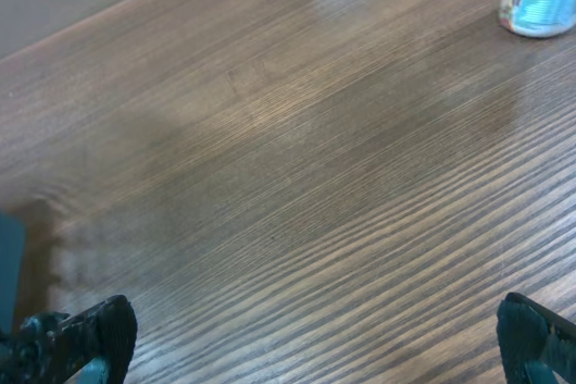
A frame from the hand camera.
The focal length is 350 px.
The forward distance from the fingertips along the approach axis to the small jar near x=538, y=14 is 24.2 centimeters.
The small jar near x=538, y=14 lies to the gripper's right.
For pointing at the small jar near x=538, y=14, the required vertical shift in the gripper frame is up.
